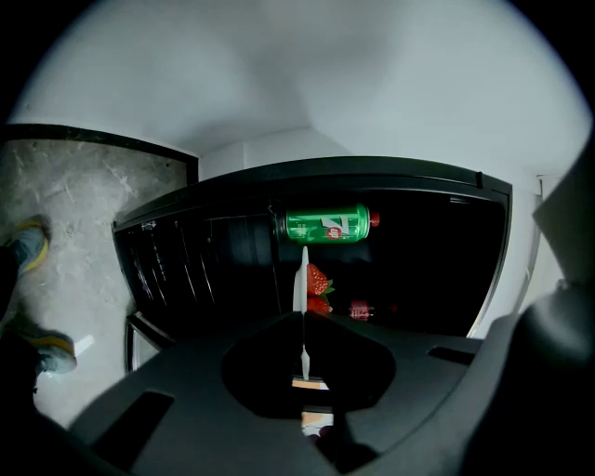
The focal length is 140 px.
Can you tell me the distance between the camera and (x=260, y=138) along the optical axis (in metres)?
0.494

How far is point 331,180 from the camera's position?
124 mm

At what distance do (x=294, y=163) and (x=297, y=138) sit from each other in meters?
0.464

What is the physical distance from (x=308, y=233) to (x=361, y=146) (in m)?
0.467

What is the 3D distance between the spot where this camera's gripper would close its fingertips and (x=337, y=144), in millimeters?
541

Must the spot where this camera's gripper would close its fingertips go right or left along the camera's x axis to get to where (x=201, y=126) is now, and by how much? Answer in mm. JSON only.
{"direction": "left", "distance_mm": 353}

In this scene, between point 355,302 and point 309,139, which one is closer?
point 355,302

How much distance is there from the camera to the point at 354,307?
29.2 cm

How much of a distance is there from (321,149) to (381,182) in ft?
1.471

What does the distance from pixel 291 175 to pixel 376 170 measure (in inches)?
3.19

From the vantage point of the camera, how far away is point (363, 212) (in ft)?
0.540

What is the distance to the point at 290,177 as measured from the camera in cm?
12.8

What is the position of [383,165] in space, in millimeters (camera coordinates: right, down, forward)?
(80, -70, 111)

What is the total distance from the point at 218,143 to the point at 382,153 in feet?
2.184

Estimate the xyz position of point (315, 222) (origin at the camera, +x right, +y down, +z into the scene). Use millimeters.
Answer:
(21, -20, 170)

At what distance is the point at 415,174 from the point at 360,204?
0.237 feet

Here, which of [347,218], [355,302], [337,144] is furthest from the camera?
[337,144]

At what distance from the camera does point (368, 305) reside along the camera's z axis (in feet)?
0.969

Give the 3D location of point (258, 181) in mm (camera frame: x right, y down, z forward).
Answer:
(-40, -59, 134)

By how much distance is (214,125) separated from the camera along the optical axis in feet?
1.207

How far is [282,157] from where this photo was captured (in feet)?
1.654

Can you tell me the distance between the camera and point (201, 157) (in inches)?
22.64

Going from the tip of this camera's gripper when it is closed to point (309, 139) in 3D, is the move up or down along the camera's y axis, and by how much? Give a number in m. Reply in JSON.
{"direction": "up", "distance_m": 0.428}

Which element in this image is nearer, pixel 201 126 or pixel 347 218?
pixel 347 218

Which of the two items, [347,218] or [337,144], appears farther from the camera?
[337,144]

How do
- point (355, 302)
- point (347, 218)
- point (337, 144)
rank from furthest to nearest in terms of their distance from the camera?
point (337, 144), point (355, 302), point (347, 218)

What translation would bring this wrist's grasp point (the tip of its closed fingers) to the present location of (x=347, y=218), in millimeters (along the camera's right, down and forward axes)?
(51, -79, 54)
